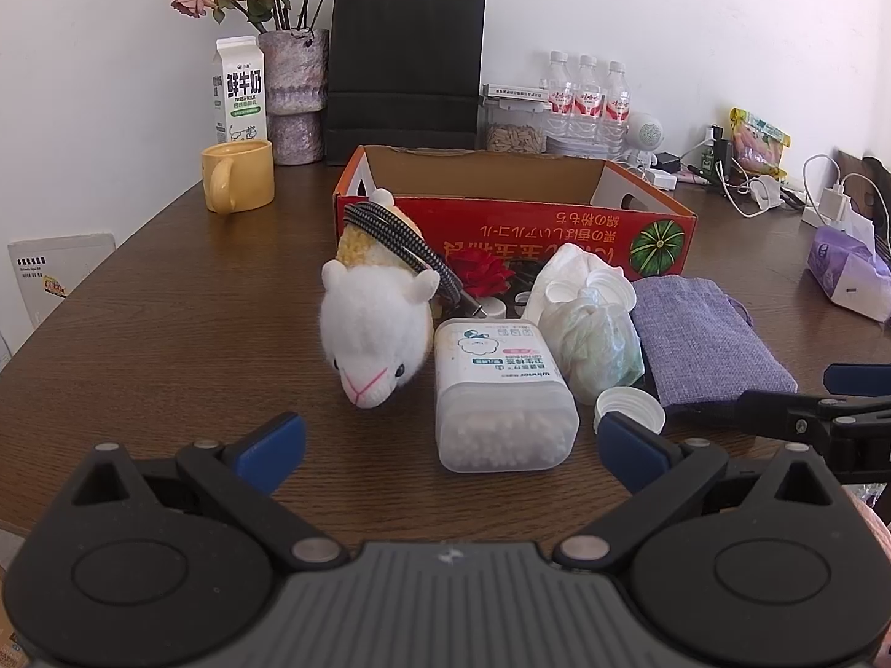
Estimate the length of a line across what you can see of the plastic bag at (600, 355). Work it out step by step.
True span ≈ 5.5 cm
Edges: (573, 300), (616, 386)
Span in the image = √((616 − 573)² + (386 − 300)²) = 96 px
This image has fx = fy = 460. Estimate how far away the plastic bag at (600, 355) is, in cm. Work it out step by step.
Depth = focal length × true span / span in the image = 460 × 5.5 / 96 = 26.4 cm
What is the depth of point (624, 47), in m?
0.79
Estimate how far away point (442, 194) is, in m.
0.58
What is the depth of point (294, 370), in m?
0.27
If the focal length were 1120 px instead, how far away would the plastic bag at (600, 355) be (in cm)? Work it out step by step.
Depth = focal length × true span / span in the image = 1120 × 5.5 / 96 = 64.2 cm
